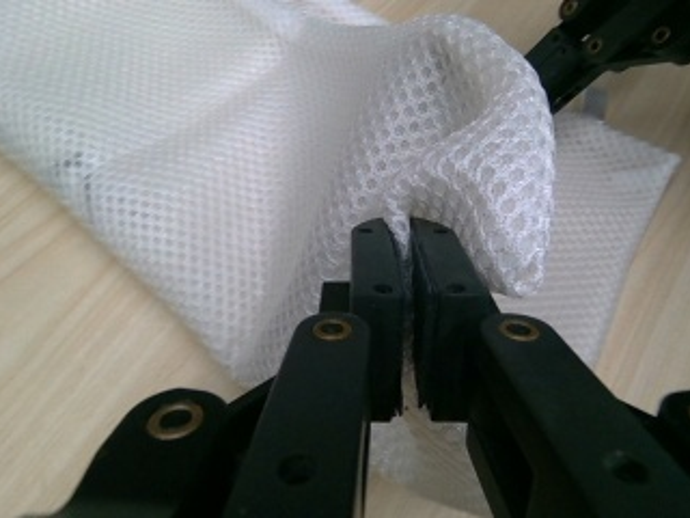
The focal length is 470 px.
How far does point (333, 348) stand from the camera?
6.9 centimetres

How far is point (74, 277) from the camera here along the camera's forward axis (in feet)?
0.57

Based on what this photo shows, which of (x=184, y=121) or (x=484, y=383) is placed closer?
(x=484, y=383)

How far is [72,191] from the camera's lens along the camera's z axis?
0.574 feet

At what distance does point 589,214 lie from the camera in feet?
0.64

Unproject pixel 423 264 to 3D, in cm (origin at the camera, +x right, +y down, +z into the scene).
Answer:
(1.5, 0.1, 8.9)

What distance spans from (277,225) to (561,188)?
0.408 ft

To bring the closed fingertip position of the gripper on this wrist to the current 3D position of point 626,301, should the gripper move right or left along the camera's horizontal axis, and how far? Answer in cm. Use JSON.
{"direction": "right", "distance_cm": 9.8}

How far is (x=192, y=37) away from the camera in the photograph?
0.21 metres

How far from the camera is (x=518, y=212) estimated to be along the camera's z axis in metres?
0.10

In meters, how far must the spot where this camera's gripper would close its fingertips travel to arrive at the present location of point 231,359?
0.08

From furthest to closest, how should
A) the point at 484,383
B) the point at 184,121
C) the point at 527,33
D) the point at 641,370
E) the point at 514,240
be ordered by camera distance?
the point at 527,33 → the point at 184,121 → the point at 641,370 → the point at 514,240 → the point at 484,383

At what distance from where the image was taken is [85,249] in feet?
0.58

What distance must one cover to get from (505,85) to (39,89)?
0.18 metres

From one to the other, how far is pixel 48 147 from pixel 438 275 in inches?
6.53

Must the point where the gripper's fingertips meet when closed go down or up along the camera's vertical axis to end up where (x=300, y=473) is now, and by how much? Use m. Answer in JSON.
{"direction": "down", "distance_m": 0.017}

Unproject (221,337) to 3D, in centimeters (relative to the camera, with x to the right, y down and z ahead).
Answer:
(-4.2, 2.7, 16.3)

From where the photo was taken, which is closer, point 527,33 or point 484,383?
point 484,383

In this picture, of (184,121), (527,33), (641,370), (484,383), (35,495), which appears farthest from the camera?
(527,33)

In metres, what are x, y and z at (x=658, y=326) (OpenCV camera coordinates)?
(0.124, 0.027, 0.178)

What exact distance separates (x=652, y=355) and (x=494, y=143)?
129 mm

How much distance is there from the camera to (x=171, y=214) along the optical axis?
173 millimetres

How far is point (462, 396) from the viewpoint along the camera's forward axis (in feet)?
0.27

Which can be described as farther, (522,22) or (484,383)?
(522,22)

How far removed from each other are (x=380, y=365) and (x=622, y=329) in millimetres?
140

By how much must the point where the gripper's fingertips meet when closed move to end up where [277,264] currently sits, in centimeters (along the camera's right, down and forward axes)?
(-4.0, -0.4, 5.9)

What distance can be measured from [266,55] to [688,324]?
0.21 meters
